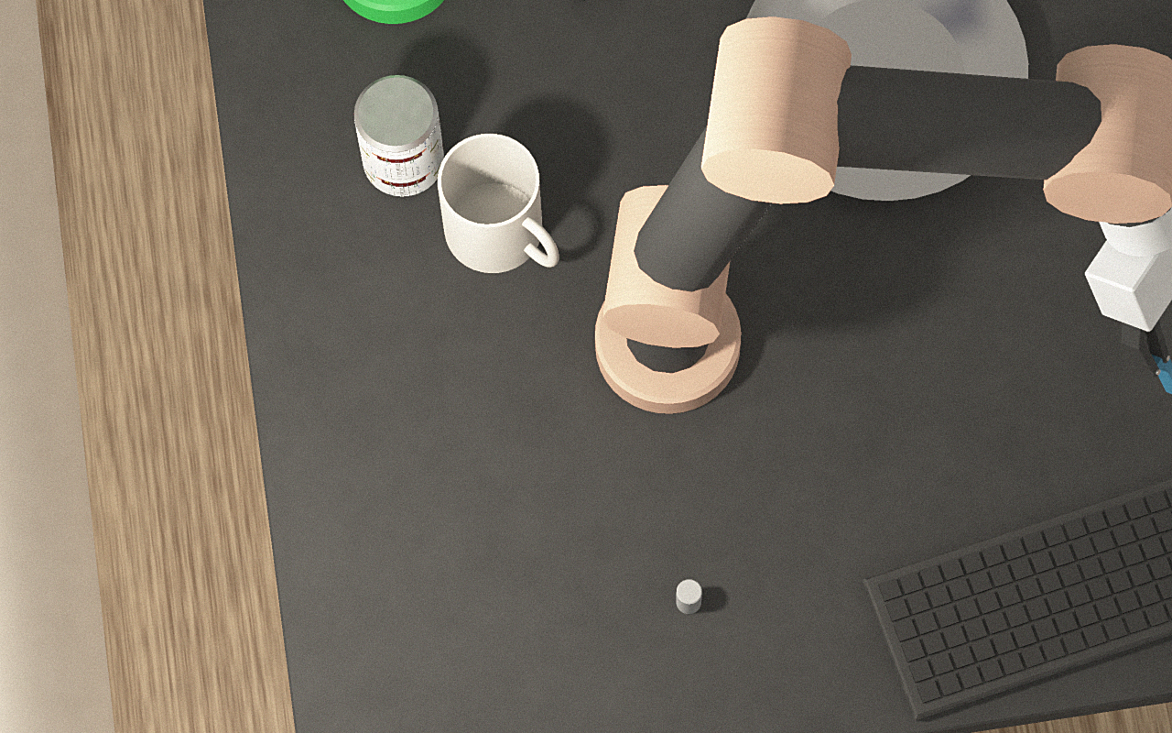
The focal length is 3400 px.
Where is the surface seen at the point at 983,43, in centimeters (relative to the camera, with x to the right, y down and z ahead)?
(36.5, -29.6, 312.0)

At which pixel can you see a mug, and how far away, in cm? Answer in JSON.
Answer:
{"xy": [493, 205], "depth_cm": 308.0}

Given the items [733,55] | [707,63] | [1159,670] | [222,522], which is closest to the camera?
[733,55]

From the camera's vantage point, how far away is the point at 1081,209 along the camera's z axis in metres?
2.64

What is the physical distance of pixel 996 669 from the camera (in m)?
2.92

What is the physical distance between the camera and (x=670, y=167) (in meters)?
3.10

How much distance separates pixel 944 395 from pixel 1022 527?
141mm

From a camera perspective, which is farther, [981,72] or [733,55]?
[981,72]

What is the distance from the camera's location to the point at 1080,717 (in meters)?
3.79

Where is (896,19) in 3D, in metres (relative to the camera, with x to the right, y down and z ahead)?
(0.286, -0.319, 3.137)

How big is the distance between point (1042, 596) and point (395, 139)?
2.262ft

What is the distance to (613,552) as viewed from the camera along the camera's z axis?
297.3 centimetres

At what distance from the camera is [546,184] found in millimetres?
3091

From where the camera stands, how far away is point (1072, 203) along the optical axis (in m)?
2.63

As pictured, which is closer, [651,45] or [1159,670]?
[1159,670]

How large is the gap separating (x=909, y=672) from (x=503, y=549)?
36.9 cm

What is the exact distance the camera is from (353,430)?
3014 millimetres

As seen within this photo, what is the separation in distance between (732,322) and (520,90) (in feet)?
1.01

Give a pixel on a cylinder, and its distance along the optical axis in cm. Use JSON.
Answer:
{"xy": [689, 596], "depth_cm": 292.3}
